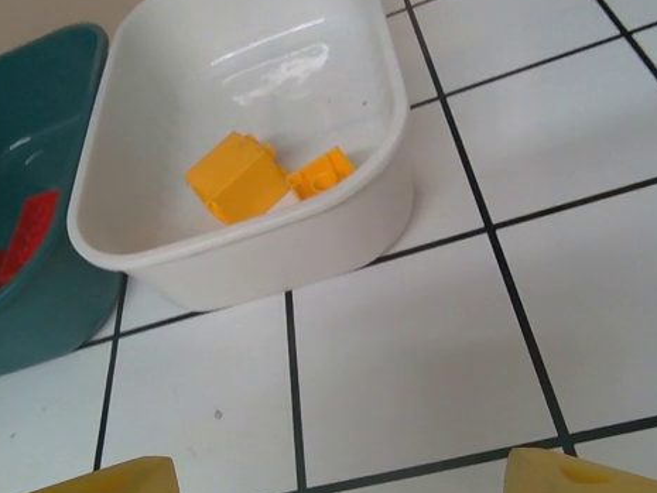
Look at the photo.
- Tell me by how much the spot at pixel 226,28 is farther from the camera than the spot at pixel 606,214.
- 155 mm
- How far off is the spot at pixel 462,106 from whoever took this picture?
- 309 mm
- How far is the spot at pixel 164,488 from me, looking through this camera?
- 85 mm
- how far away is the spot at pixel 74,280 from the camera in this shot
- 270 mm
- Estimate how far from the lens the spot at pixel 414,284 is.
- 251 mm
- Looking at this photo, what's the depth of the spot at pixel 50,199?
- 342 mm
